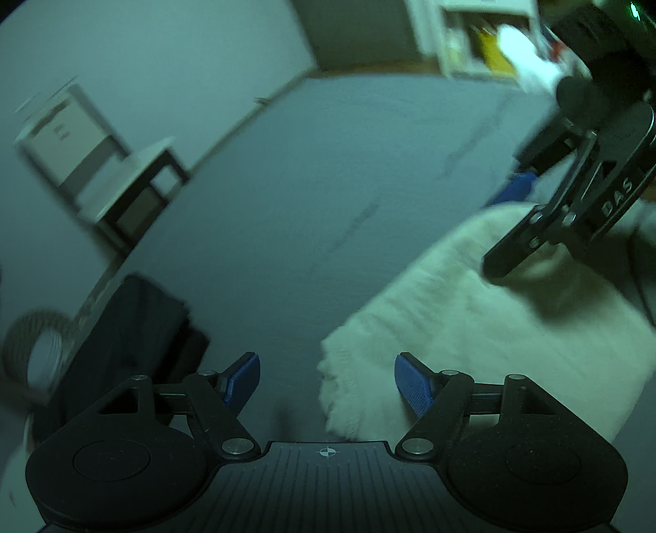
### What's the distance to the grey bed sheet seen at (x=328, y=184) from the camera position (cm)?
41.6

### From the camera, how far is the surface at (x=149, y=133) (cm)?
129.7

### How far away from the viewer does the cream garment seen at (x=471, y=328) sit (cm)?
17.9

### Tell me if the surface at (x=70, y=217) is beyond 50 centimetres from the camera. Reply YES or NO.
YES

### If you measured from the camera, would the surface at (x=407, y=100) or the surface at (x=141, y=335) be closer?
surface at (x=141, y=335)

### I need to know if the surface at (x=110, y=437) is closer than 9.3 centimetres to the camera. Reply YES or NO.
YES

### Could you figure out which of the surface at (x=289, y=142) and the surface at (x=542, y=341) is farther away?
surface at (x=289, y=142)

